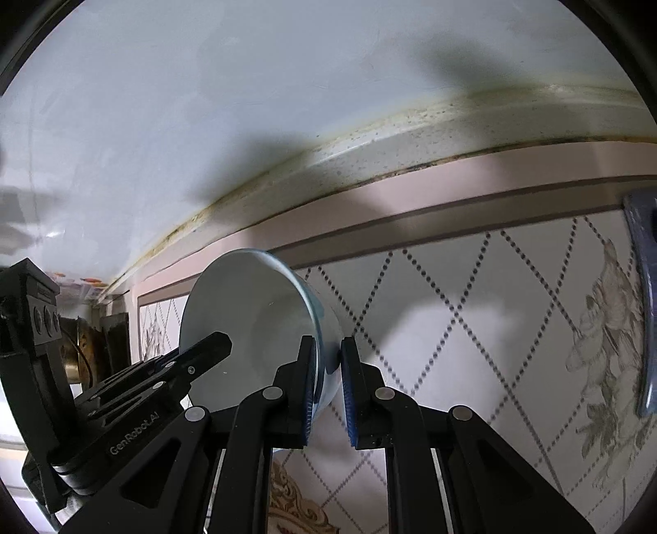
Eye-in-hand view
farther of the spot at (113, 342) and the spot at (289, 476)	spot at (113, 342)
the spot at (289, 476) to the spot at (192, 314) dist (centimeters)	19
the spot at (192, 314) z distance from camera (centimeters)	16
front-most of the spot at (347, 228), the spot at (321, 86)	spot at (321, 86)
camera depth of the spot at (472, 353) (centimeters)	14
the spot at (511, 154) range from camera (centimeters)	13
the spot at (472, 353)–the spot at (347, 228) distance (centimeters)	13
